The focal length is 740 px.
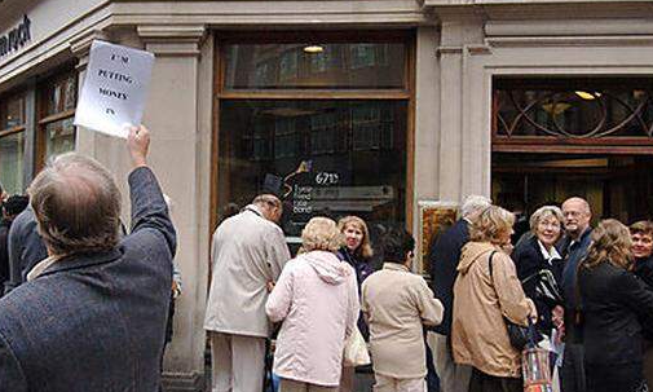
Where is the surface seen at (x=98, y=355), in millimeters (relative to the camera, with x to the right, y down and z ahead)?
(-550, 385, 1813)

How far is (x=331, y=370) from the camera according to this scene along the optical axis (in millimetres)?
5102

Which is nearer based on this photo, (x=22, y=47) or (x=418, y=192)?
(x=418, y=192)

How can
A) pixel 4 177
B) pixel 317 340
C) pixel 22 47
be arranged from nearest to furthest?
pixel 317 340 → pixel 22 47 → pixel 4 177

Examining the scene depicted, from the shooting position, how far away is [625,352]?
4841 millimetres

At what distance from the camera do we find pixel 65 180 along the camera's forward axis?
1873mm

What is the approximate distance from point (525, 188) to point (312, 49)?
3.19m

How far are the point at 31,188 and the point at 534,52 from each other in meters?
5.79

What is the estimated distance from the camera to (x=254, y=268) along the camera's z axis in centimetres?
571

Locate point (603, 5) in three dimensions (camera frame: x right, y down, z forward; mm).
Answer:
(2531, -1740, 6640)

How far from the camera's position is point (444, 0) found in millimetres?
6725

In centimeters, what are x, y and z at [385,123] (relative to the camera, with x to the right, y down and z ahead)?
(60, -73, 738)

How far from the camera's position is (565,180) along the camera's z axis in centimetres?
884

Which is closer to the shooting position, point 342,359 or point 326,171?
point 342,359

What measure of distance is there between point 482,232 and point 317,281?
126 centimetres

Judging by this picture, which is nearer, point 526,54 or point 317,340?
point 317,340

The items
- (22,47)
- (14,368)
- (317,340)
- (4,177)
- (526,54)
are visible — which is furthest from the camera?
(4,177)

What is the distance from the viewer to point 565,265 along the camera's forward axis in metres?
5.55

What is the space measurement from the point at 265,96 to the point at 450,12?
2.05 metres

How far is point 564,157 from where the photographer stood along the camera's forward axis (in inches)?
329

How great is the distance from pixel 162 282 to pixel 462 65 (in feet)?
17.5

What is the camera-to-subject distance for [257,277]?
5.72 m

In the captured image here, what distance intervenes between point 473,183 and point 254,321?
2.51 m
